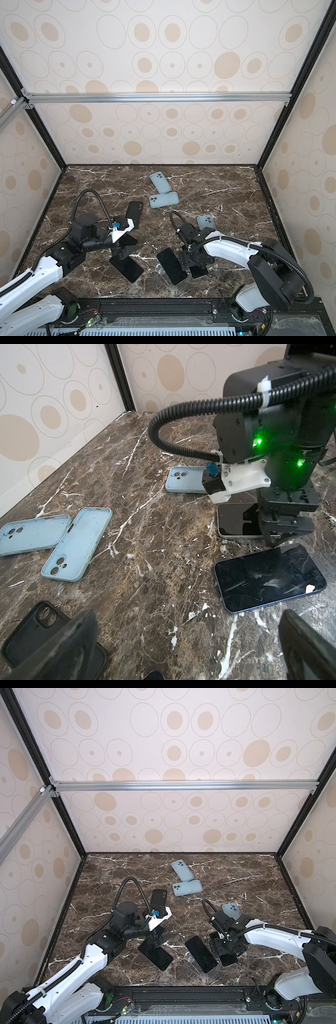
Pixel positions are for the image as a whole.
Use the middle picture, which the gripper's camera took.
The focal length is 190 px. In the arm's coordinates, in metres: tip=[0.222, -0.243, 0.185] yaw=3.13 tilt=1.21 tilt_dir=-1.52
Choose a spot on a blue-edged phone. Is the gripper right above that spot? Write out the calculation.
Blue-edged phone: pixel (268, 577)
Where the gripper would land: (208, 663)
Offset right in the image ≈ 0.095 m
Offset up in the image ≈ 0.092 m
Image right, in the arm's axes = (cos(yaw), sin(yaw)) = (cos(3.13), sin(3.13)) = (-1.000, 0.012)
Image up, in the arm's axes = (-sin(yaw), cos(yaw)) = (-0.012, -1.000)
Move = offset right * image right + offset up * image up = 0.095 * (-1.000, 0.012) + 0.092 * (-0.012, -1.000) = (-0.096, -0.091) m
Goal = tip + move = (0.222, -0.243) + (-0.096, -0.091) = (0.126, -0.334) m
Length of the move = sqrt((-0.096)^2 + (-0.091)^2) = 0.132 m
Lined up (within 0.02 m)? 0.132 >= 0.02, so no
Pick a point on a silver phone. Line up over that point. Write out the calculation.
Silver phone: pixel (235, 521)
Where the gripper would land: (208, 663)
Offset right in the image ≈ 0.066 m
Offset up in the image ≈ 0.194 m
Image right, in the arm's axes = (cos(yaw), sin(yaw)) = (cos(3.13), sin(3.13)) = (-1.000, 0.012)
Image up, in the arm's axes = (-sin(yaw), cos(yaw)) = (-0.012, -1.000)
Move = offset right * image right + offset up * image up = 0.066 * (-1.000, 0.012) + 0.194 * (-0.012, -1.000) = (-0.068, -0.193) m
Goal = tip + move = (0.222, -0.243) + (-0.068, -0.193) = (0.154, -0.436) m
Length of the move = sqrt((-0.068)^2 + (-0.193)^2) = 0.205 m
Lined up to begin with (within 0.02 m)? 0.205 >= 0.02, so no
